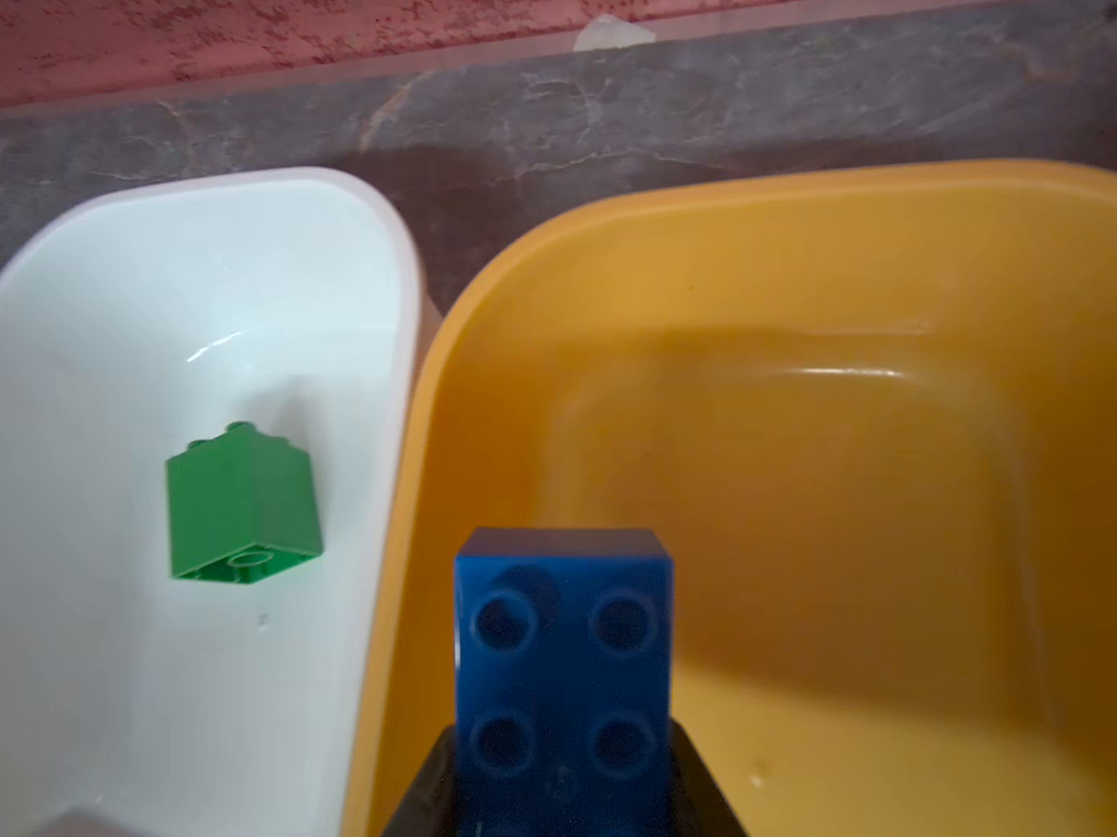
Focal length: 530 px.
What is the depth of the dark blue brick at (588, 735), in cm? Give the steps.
True span ≈ 2.9 cm
Endpoints: (455, 735), (670, 735)
Span in the image = 670 - 455 = 215 px
Depth = focal length * true span / span in the image = 530 * 2.9 / 215 = 7.1 cm
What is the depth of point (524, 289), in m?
0.132
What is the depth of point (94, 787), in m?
0.190
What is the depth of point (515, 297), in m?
0.132
